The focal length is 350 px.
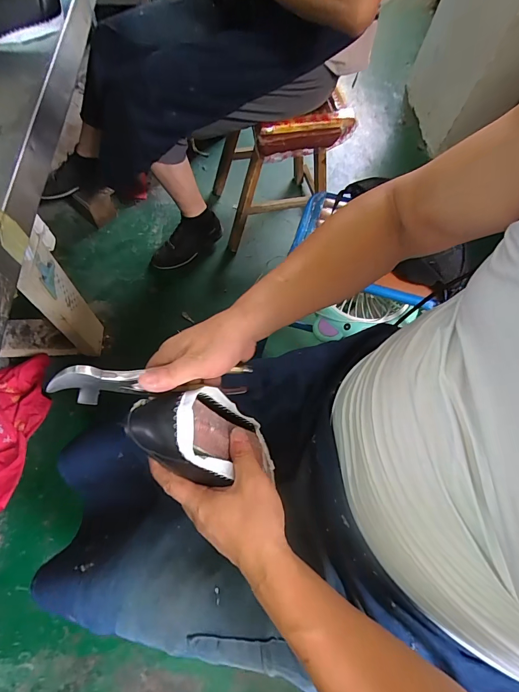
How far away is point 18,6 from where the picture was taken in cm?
50.8

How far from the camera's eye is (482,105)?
4.523ft

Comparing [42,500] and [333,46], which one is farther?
[42,500]

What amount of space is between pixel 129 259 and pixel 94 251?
0.408 feet

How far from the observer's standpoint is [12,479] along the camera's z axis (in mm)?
882

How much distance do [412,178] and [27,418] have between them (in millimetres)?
1057

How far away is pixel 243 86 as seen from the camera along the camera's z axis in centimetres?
74.2

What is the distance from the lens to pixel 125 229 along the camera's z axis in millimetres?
1227

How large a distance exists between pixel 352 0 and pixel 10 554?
135.5 cm

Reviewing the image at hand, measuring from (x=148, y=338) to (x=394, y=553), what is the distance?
37.78 inches

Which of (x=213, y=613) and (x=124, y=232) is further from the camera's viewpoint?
(x=124, y=232)

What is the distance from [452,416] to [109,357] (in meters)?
0.978

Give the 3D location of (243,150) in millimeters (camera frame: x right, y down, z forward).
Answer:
(-64, -688, 1215)

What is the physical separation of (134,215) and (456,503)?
131.9cm

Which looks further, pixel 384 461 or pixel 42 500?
pixel 42 500

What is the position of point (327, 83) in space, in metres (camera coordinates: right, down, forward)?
(0.155, -0.620, 0.828)

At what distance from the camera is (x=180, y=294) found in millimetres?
1193

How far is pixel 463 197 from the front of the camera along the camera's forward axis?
30.4cm

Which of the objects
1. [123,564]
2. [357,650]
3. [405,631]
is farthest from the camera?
[123,564]

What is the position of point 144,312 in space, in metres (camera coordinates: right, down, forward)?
(-0.390, -0.113, 1.137)

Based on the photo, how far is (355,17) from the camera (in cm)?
61.2

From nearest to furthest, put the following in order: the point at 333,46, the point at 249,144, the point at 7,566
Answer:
1. the point at 333,46
2. the point at 7,566
3. the point at 249,144

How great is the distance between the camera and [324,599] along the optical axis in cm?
28.6
